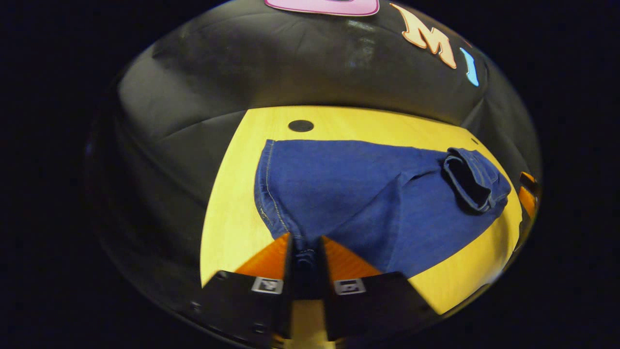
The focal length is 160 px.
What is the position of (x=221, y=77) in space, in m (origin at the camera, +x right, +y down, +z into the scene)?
(-0.215, -0.273, 0.253)

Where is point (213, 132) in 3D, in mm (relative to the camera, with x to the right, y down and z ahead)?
(-270, -144, 360)

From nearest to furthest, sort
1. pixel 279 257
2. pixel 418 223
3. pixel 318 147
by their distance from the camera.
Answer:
1. pixel 279 257
2. pixel 418 223
3. pixel 318 147

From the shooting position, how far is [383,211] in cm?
16.2

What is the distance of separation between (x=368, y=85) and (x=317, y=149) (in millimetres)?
295

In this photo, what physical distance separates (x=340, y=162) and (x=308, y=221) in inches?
4.44

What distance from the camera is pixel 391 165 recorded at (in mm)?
226

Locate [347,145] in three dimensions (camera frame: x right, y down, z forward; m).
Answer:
(0.064, -0.062, 0.252)

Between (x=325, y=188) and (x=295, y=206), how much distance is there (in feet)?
0.15

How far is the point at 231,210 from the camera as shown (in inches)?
6.79

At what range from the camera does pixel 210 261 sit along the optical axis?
12.5cm

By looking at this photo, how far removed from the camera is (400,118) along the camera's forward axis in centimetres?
39.6

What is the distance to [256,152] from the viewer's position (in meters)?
0.25

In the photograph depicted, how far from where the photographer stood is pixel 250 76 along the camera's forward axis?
278 mm

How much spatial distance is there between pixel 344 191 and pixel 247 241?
13.5 cm

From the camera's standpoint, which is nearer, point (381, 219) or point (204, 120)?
point (381, 219)

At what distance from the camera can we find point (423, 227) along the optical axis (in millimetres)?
148

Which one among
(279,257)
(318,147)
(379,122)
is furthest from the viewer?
(379,122)

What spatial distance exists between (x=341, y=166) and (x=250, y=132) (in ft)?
0.67

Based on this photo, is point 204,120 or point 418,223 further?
point 204,120

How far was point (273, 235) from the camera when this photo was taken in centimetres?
15.0

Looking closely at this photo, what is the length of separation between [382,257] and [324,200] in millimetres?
99

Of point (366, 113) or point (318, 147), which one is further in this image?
point (366, 113)
